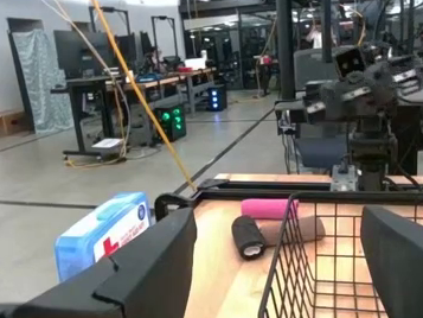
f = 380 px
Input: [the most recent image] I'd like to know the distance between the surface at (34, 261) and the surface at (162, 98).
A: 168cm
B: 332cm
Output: B: 332cm
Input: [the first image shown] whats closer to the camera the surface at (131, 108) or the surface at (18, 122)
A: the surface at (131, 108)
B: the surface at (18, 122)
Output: A: the surface at (131, 108)
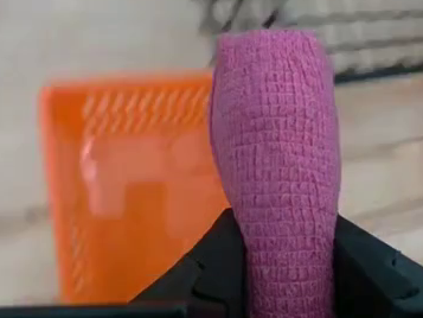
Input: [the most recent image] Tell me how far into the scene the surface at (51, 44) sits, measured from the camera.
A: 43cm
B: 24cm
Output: B: 24cm
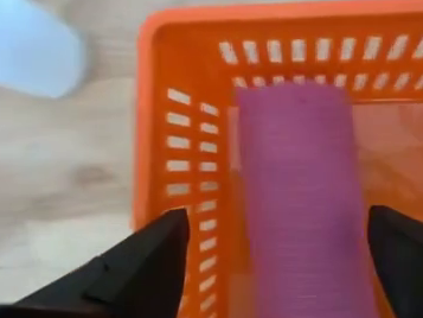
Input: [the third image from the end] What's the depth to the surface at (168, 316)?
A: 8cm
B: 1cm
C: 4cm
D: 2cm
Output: A: 8cm
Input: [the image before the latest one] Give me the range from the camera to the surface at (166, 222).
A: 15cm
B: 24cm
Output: B: 24cm
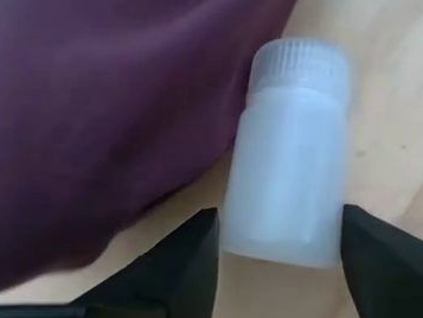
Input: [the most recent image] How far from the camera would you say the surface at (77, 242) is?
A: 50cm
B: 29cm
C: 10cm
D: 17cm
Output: C: 10cm
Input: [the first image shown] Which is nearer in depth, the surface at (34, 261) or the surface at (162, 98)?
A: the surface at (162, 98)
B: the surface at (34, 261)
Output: B: the surface at (34, 261)
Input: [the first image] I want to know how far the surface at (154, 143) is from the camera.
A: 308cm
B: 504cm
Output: B: 504cm
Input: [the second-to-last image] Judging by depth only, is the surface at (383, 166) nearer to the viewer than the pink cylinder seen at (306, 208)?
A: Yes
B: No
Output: B: No
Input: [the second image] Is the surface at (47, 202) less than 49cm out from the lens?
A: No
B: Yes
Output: B: Yes
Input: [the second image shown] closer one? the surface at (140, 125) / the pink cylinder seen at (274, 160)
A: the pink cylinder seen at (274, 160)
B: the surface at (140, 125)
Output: A: the pink cylinder seen at (274, 160)
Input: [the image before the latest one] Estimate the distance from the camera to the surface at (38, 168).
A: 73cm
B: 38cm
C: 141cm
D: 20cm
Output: D: 20cm
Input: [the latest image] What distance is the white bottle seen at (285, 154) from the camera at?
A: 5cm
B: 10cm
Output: B: 10cm
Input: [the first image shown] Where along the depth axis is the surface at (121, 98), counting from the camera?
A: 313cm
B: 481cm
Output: B: 481cm
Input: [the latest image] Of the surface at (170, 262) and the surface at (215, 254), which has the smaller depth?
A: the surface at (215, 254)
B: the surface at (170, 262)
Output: B: the surface at (170, 262)
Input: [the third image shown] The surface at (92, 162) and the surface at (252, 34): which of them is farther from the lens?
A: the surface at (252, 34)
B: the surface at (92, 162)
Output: B: the surface at (92, 162)
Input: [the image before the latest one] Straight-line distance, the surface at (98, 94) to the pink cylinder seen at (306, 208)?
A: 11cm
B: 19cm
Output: A: 11cm
